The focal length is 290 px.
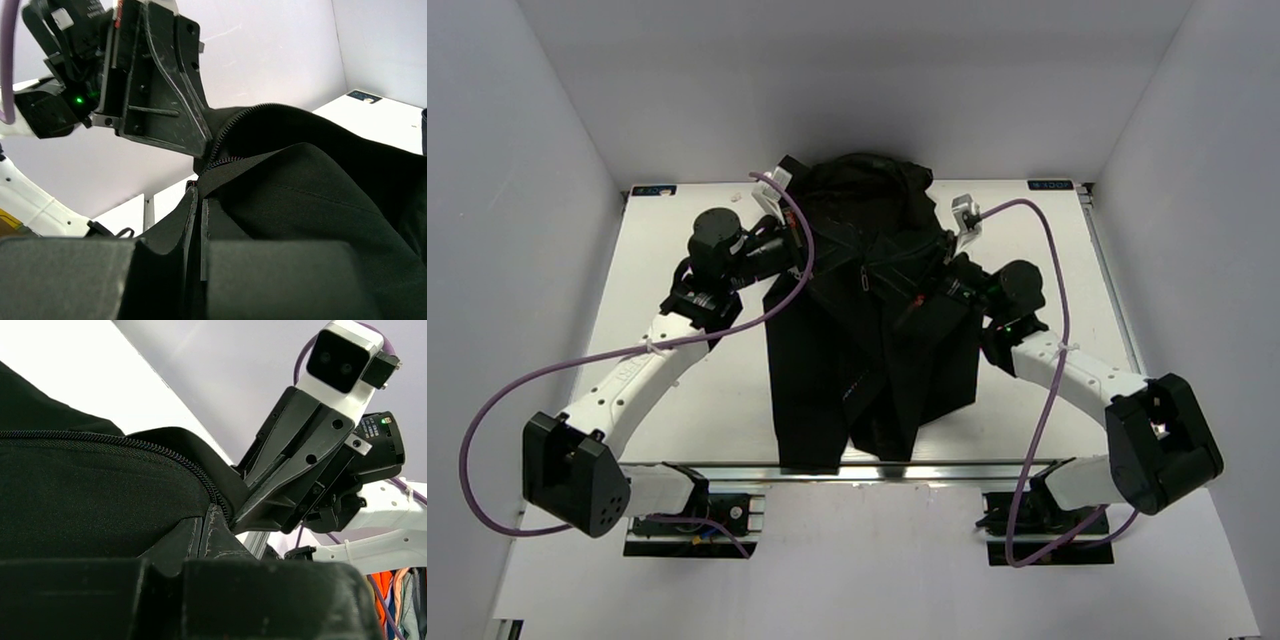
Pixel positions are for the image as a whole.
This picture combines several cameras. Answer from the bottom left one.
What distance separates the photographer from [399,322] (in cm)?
54.8

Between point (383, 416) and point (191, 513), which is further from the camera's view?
point (383, 416)

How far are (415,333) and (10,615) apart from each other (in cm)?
72.2

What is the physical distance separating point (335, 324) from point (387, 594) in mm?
761

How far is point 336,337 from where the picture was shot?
0.671 feet

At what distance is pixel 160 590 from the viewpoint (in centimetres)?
4.5

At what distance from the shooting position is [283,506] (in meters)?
0.22

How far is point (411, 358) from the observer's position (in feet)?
1.86

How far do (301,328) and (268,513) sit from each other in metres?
0.55

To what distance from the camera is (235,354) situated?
697 mm

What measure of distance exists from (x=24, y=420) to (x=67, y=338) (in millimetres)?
266

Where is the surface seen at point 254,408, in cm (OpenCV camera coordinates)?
(10.5, -18.4, 74.5)

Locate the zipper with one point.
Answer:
(134,442)

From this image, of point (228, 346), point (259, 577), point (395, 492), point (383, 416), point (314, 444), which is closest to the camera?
point (259, 577)

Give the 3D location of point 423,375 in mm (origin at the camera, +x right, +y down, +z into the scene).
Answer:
(423, -211, 574)

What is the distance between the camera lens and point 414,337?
55.0cm

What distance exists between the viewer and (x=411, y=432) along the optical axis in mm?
631

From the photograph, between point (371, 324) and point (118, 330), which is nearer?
point (371, 324)
